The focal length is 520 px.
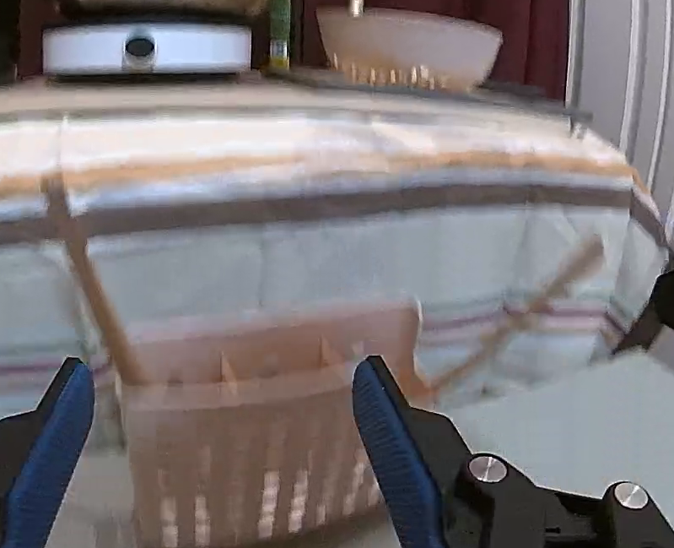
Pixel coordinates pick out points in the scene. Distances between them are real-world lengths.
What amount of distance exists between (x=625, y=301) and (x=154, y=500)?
622 millimetres

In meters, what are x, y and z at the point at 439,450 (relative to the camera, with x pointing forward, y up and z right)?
(0.095, -0.033, 0.021)

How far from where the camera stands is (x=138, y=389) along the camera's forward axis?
0.220 meters

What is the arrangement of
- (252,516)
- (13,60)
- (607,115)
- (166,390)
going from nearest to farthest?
(166,390) → (252,516) → (13,60) → (607,115)

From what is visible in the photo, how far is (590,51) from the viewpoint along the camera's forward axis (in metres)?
0.978

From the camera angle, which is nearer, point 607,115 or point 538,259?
point 538,259

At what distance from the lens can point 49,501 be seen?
0.081 metres

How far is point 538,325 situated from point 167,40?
514mm

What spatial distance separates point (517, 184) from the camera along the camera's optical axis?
1.683 ft

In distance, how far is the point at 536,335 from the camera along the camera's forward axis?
0.591 metres

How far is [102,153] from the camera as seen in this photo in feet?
1.249

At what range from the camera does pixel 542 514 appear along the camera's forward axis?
7.7 centimetres

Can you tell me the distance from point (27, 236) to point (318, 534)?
0.313 metres

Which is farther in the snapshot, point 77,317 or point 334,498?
point 77,317

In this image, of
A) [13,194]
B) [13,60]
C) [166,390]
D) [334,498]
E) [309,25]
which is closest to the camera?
[166,390]

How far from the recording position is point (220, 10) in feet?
1.592

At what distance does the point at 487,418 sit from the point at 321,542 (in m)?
0.208

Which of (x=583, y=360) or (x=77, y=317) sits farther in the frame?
(x=583, y=360)

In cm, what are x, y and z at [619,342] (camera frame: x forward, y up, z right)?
(65.3, -9.9, 40.3)

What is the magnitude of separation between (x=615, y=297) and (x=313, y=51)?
62.5cm

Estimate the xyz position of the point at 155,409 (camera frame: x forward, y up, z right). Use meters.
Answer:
(0.221, -0.063, -0.080)

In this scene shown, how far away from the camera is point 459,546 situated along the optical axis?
74 millimetres

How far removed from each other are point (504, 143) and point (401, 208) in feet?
0.473
